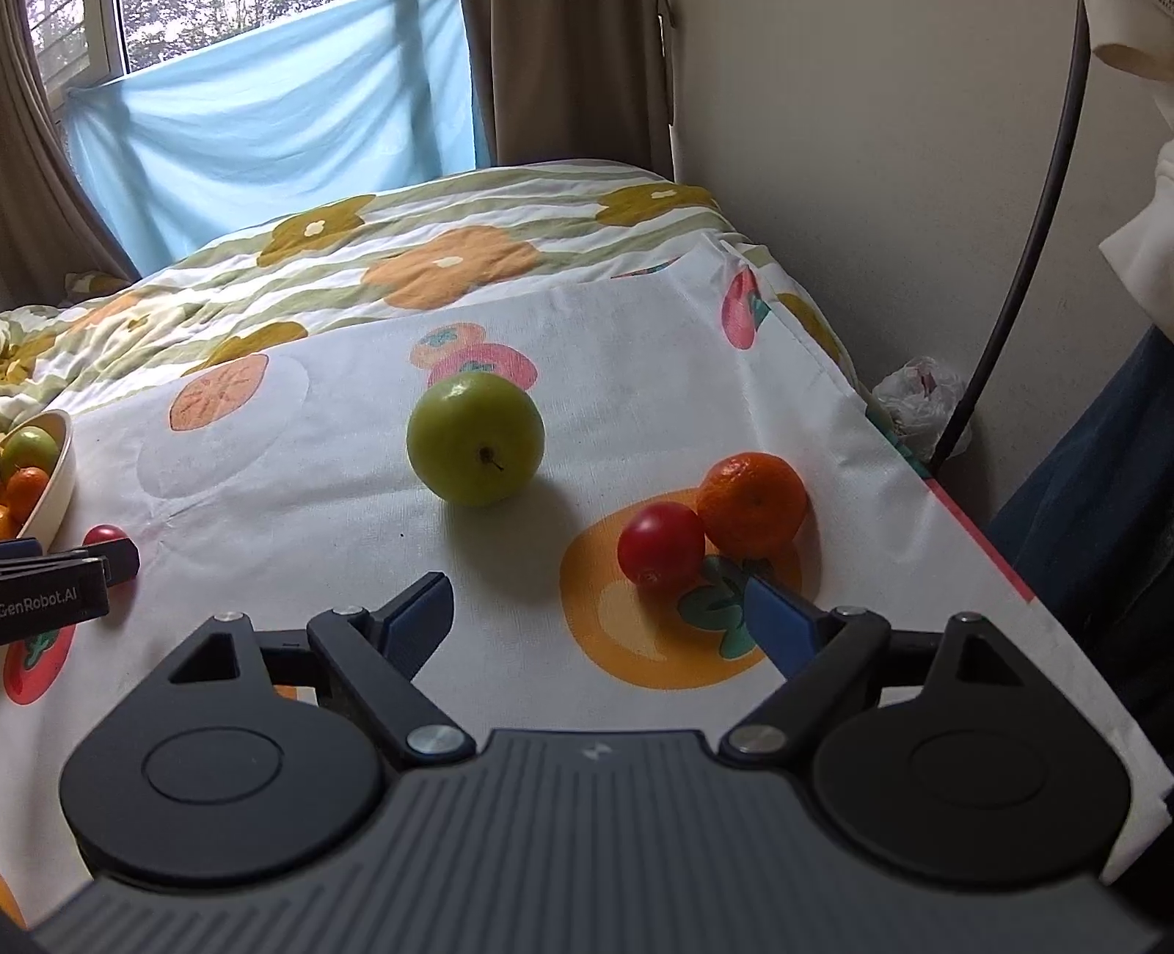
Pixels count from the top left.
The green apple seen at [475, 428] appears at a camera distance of 20 centimetres.
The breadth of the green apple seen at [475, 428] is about 5 centimetres.
